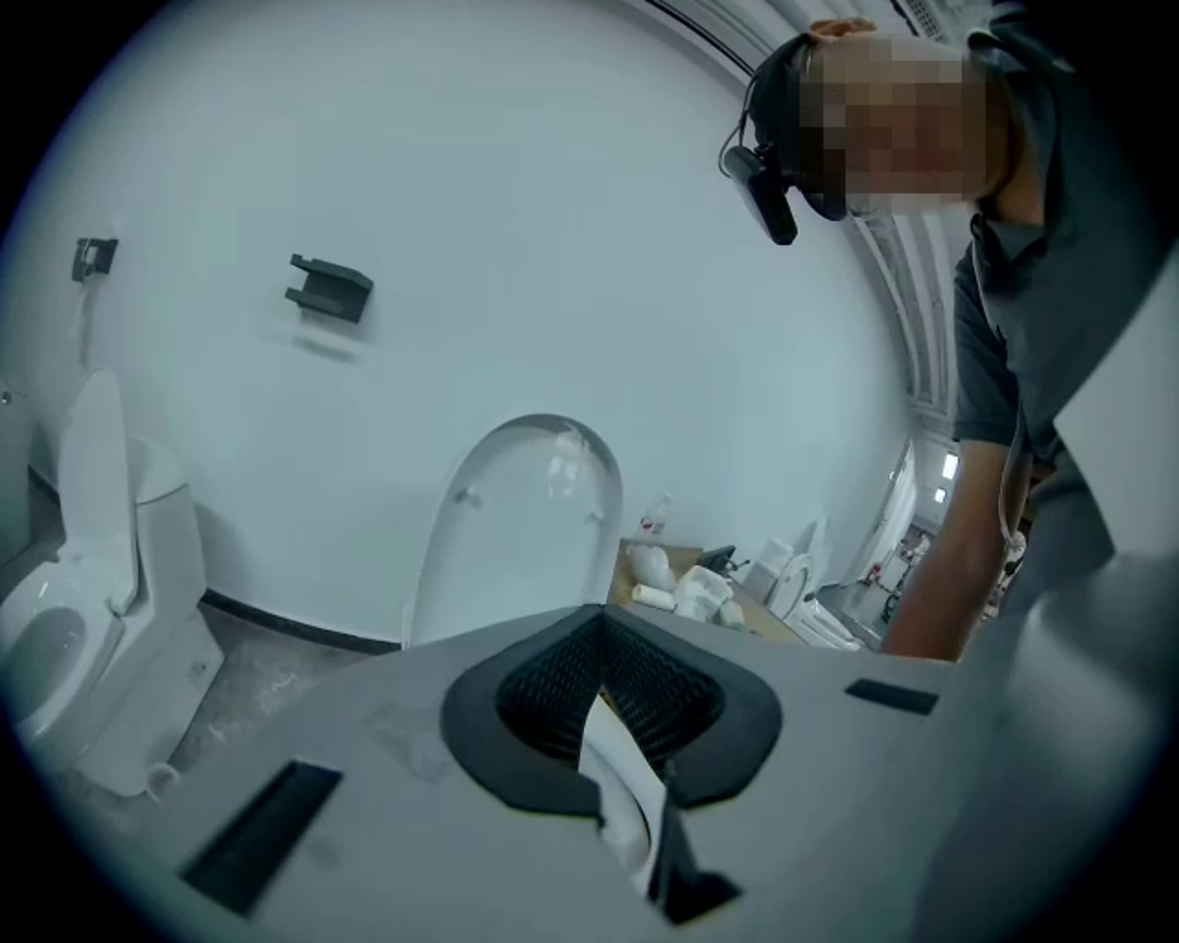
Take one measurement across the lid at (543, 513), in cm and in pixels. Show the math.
Real size: about 36.1 cm
Edges: (427, 540), (621, 496)
Apparent size = sqrt((621 - 427)^2 + (540 - 496)^2) = 199 px
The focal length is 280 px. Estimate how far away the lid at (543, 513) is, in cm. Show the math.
Distance from the camera = focal length * real size / apparent size = 280 * 36.1 / 199 = 50.8 cm
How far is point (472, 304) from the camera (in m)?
0.532
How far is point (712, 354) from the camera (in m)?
0.786
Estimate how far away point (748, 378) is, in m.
0.874
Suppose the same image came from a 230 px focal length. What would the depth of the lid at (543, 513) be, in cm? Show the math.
Distance from the camera = focal length * real size / apparent size = 230 * 36.1 / 199 = 41.7 cm
